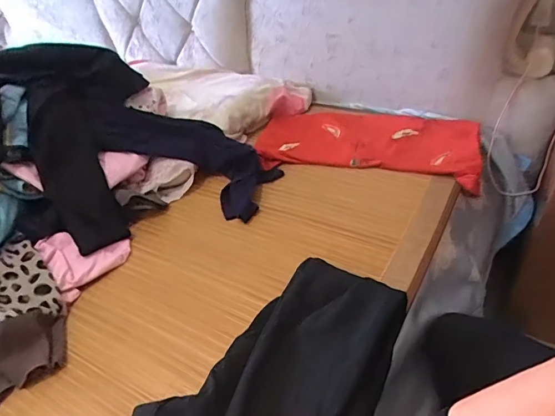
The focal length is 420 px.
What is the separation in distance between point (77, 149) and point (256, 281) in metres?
0.435

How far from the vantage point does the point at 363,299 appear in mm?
542

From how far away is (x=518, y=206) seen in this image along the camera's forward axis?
0.929 meters

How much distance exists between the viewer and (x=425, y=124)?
920 millimetres

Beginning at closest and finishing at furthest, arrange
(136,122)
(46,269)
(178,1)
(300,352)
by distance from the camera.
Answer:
(300,352)
(46,269)
(136,122)
(178,1)

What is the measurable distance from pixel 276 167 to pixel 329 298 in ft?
1.278

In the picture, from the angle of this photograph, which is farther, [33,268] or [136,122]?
[136,122]

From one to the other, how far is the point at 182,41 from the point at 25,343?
0.883m

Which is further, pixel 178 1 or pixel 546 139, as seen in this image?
pixel 178 1

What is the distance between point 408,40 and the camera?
827 millimetres

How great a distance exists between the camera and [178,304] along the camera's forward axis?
0.634 meters

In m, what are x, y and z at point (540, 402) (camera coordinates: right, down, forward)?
(0.196, 0.145, 0.311)

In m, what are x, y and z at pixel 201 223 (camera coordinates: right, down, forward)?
(-0.143, 0.030, 0.784)

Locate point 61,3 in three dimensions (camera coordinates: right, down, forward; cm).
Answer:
(-69.3, -65.7, 134.2)

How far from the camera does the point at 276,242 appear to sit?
72.6cm

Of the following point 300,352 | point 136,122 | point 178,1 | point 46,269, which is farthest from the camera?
point 178,1

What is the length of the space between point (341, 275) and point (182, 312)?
24.1 centimetres

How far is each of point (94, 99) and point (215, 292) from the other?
1.622 ft

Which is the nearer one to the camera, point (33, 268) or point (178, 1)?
point (33, 268)

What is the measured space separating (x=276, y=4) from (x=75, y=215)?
0.647 m

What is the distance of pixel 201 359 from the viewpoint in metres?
0.560

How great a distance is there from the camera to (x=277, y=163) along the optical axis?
2.895 feet

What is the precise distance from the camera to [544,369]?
12.95 inches
